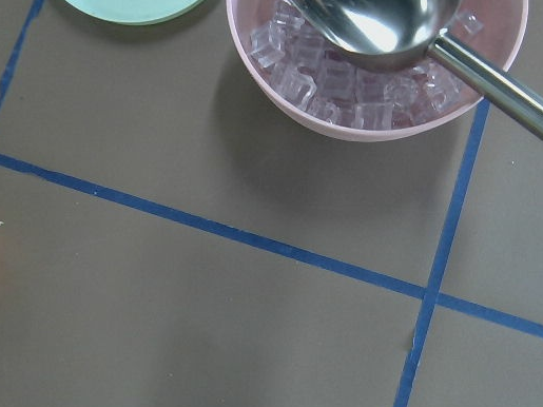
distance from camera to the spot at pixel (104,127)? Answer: Somewhere near 42.1 centimetres.
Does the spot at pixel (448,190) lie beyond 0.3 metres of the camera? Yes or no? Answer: Yes
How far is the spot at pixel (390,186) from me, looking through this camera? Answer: Depth: 40.8 centimetres.
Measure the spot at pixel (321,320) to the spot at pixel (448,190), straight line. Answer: My estimate is 15.0 centimetres.
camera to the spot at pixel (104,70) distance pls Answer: Roughly 43.0 centimetres from the viewpoint.
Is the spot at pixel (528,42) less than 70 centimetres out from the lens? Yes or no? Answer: Yes
